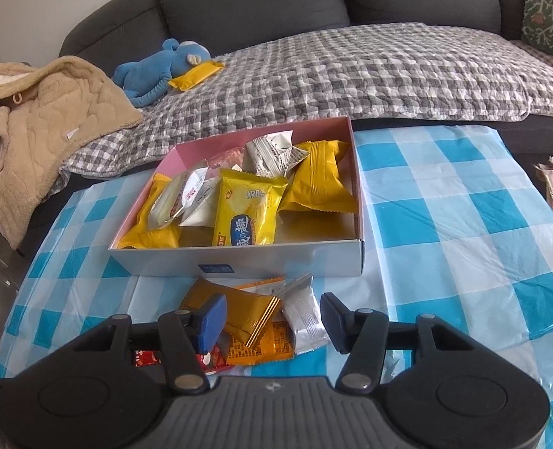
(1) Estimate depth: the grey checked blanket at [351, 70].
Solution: 37.7 cm
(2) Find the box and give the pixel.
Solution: [274, 260]
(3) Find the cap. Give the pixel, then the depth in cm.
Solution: Not found
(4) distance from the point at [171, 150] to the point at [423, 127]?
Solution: 36.5 cm
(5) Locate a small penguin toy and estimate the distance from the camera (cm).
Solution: Can't see any small penguin toy
